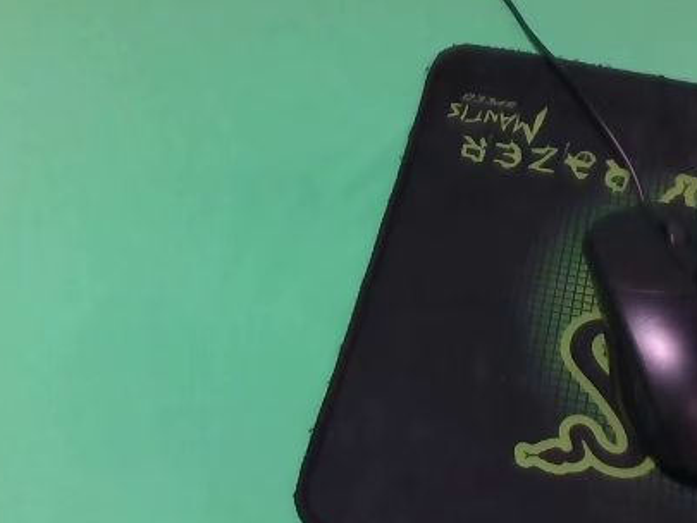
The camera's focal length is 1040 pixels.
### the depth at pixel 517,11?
20in

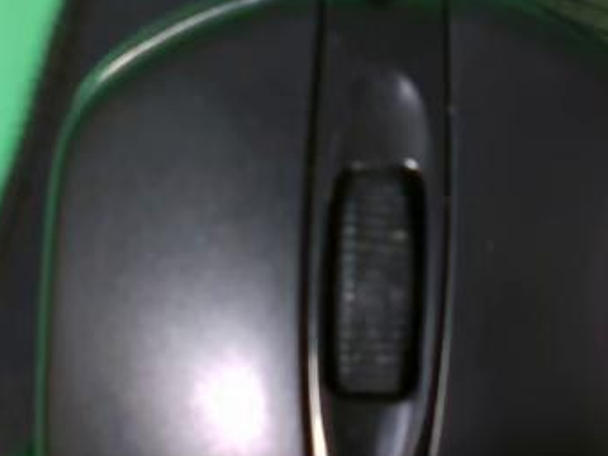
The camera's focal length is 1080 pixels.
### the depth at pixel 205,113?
4in

